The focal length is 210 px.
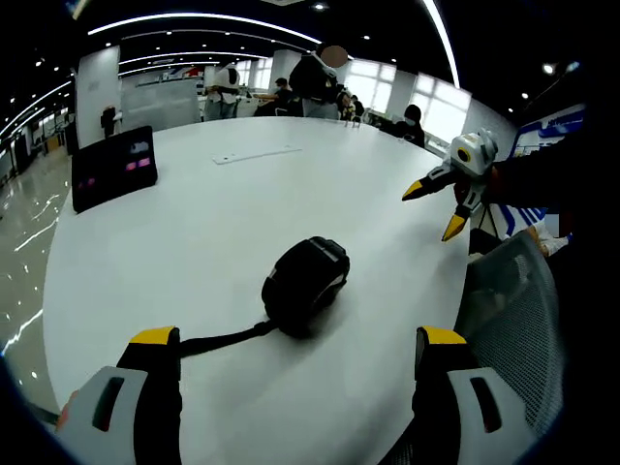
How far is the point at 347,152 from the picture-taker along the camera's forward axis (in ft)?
2.399

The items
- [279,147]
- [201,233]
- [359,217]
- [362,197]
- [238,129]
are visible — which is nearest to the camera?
[201,233]

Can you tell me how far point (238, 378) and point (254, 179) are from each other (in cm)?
38.1

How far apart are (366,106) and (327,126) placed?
196.90 inches

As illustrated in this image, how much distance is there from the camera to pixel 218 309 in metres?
0.195

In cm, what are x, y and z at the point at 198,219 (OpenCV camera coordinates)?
(-17.1, -2.7, 29.6)

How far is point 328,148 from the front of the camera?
2.361 ft

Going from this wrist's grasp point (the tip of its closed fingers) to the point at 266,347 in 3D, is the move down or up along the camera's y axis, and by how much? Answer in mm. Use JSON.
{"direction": "down", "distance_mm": 49}

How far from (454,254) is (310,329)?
35.5 centimetres

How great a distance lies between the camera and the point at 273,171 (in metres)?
0.472

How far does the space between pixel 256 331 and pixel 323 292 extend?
8.0 centimetres

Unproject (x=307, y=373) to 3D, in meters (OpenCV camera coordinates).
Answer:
(0.003, 0.129, 0.162)

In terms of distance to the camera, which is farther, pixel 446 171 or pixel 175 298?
pixel 446 171

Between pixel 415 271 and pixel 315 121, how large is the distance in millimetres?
1280

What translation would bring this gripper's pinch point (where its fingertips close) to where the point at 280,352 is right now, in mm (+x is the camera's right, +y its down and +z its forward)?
(-27, 53, 59)

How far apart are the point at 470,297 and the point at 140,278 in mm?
513

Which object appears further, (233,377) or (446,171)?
(446,171)

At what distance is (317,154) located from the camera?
2.087 feet

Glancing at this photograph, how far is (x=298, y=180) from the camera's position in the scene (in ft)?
1.496

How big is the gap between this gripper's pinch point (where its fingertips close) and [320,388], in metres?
0.090

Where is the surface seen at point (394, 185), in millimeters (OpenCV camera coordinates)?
(273, -155, 567)

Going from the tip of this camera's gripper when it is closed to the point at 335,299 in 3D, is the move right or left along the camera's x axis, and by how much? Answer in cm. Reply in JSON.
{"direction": "right", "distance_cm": 3.3}

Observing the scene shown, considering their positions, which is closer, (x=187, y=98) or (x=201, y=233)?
(x=201, y=233)

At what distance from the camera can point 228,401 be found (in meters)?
0.125

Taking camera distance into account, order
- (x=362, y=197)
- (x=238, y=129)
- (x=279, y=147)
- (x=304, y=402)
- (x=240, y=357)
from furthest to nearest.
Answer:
(x=238, y=129) > (x=279, y=147) > (x=362, y=197) > (x=240, y=357) > (x=304, y=402)

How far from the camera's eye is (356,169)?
60.1cm

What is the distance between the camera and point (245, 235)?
0.289 m
